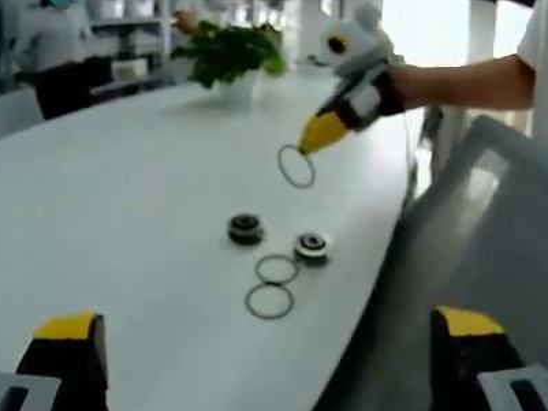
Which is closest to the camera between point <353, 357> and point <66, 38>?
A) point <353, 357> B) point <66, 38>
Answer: A
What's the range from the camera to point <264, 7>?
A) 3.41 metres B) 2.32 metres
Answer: A
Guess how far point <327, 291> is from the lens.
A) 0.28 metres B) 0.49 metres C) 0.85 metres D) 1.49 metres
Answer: A
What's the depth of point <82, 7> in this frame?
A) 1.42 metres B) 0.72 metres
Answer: A
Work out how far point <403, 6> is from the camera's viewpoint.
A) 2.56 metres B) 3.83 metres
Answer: B
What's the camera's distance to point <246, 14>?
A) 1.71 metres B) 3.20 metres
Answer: B
